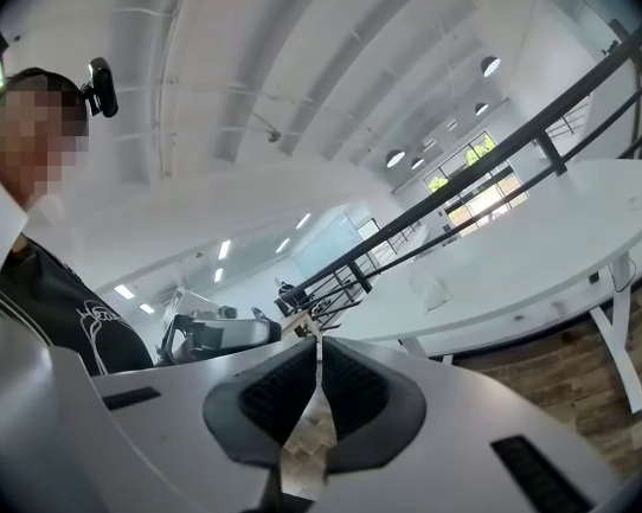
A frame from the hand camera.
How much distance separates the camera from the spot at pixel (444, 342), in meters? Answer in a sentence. Seen from the camera, the spot at pixel (444, 342) lies at a depth of 1.13 m.
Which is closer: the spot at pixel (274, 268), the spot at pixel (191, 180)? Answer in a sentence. Measured from the camera, the closer of the spot at pixel (274, 268) and the spot at pixel (191, 180) is the spot at pixel (191, 180).
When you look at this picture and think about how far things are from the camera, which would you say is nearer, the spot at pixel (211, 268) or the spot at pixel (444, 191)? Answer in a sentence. Out of the spot at pixel (211, 268) and the spot at pixel (444, 191), closest to the camera is the spot at pixel (444, 191).
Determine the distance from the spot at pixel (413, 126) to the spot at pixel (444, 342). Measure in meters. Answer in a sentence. From the spot at pixel (413, 126) to the spot at pixel (444, 342) it is 7.12 m.
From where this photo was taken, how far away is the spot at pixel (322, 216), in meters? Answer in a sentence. The distance between the lens and the spot at pixel (322, 216) is 6.75 m.
